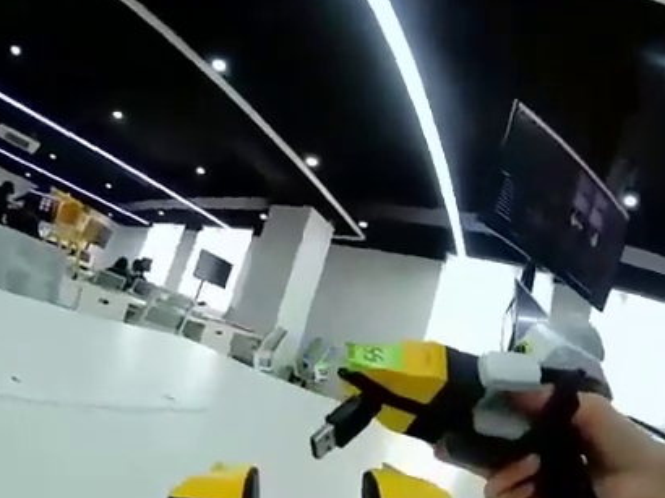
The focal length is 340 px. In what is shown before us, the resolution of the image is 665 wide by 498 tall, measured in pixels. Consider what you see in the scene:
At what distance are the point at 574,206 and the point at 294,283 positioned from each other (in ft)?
12.769

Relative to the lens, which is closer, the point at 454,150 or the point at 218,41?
the point at 218,41

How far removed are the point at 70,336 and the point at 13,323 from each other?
0.369 ft

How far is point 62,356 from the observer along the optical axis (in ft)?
1.068

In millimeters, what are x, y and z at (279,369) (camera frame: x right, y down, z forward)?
(-671, 1537, 4167)

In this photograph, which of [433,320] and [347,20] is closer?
[347,20]

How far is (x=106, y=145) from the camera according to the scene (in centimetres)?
422.1

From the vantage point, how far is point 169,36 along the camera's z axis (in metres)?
2.051

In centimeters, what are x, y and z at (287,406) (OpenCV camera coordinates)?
(-7.6, 27.5, 55.1)

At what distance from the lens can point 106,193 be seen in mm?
5590

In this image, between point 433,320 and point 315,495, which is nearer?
point 315,495

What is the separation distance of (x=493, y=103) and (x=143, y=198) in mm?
5928

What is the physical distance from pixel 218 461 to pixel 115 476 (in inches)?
4.12

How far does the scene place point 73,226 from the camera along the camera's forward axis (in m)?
1.970

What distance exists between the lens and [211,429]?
0.310 metres

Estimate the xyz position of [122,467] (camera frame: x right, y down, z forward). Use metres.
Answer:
(-0.140, 0.142, 0.161)

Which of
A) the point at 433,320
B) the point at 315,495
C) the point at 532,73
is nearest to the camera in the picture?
the point at 315,495

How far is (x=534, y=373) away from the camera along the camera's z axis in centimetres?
14.2

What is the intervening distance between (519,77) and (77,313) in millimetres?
2797

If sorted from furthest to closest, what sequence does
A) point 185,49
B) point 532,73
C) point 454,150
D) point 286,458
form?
point 454,150 > point 185,49 > point 532,73 > point 286,458

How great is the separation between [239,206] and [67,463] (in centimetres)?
557.6

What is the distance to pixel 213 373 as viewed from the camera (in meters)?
0.614

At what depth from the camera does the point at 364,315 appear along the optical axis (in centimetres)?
531.7
